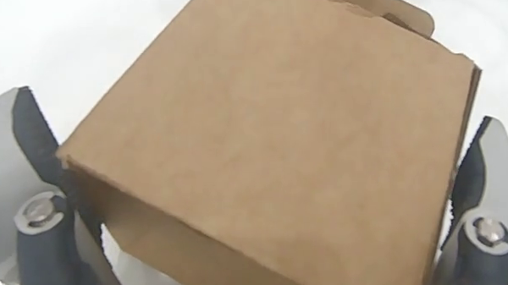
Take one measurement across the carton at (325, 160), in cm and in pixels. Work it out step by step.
True size ≈ 8.0 cm
Opposite edges: (141, 54), (440, 227)
Size in the image = √((440 − 141)² + (227 − 54)²) = 345 px
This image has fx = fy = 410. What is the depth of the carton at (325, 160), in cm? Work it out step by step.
Distance = focal length × true size / size in the image = 410 × 8.0 / 345 = 9.5 cm
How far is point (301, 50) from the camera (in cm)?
10.6
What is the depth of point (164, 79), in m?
0.096
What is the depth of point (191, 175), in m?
0.083
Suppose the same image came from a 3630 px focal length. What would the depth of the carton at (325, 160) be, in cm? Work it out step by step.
Distance = focal length × true size / size in the image = 3630 × 8.0 / 345 = 84.2 cm
